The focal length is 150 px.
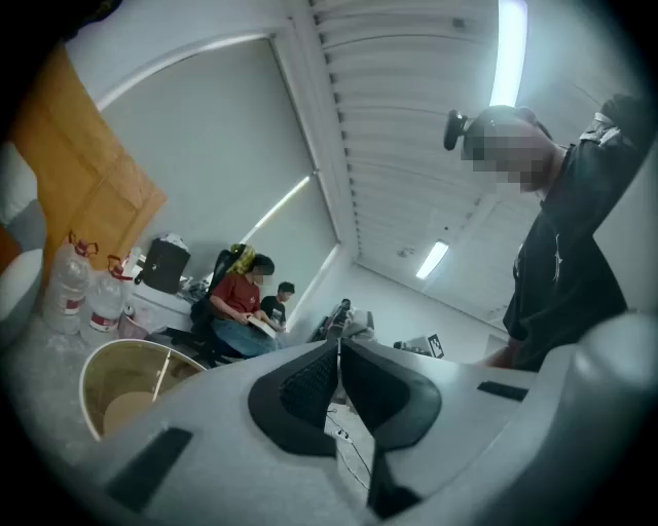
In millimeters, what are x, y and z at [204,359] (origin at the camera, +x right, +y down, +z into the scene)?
(-1171, 858, 1014)

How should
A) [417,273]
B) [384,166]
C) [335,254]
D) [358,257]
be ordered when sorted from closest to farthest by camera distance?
[384,166] < [417,273] < [335,254] < [358,257]

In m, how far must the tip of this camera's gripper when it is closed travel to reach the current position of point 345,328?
0.130

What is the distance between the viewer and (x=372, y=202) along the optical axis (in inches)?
103.98

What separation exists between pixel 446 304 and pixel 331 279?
2.961 metres

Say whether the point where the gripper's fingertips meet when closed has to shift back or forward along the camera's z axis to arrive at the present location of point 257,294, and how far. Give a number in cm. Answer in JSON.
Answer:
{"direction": "forward", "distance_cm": 144.5}

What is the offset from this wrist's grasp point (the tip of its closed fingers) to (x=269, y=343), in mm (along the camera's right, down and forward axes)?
(-517, 575, 975)

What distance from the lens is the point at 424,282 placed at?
3.376 meters

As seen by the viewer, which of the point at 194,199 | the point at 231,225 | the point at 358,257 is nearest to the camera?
the point at 194,199

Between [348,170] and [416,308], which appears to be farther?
[416,308]

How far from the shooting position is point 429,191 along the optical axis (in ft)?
6.070

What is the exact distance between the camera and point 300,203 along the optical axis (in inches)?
89.31

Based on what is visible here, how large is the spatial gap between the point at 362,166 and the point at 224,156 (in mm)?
1873

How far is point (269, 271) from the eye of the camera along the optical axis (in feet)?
4.898

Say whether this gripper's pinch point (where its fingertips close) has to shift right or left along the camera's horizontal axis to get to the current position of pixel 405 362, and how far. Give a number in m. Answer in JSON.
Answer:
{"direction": "right", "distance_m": 0.029}

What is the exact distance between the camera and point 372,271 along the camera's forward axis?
4.185 m

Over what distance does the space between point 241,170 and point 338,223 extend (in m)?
2.092

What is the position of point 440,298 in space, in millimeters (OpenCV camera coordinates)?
(2651, 880, 3421)

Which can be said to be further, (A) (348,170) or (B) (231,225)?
(A) (348,170)

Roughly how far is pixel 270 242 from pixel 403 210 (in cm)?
213.4

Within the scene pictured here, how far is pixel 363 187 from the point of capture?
2492 mm

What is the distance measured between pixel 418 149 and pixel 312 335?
12.559ft

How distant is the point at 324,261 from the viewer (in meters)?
3.465

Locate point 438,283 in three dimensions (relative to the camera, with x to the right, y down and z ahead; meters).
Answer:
(2.357, 0.445, 3.147)

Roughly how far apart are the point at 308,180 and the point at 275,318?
2.082m

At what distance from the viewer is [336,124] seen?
1724 millimetres

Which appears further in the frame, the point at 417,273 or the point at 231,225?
the point at 417,273
